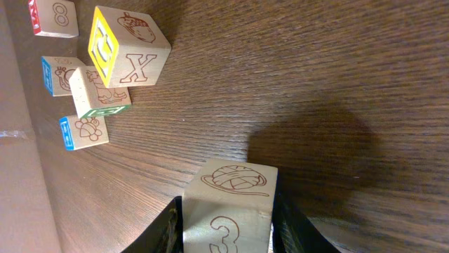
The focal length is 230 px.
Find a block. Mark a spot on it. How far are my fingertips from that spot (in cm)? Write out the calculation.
Where the fingertips would meet: pixel (222, 207), depth ≈ 9.5 cm
Block: pixel (228, 197), depth ≈ 8.0 cm
Forward = object depth - fingertip depth = 8.0 - 9.5 = -1.5 cm
Right of the fingertips ≈ 0.2 cm
Down from the fingertips ≈ -0.9 cm
Distance = √(forward² + right² + down²) = √((-1.5)² + 0.2² + (-0.9)²) = 1.8 cm
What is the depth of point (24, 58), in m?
0.45
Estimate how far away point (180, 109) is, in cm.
13.4
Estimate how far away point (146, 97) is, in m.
0.16
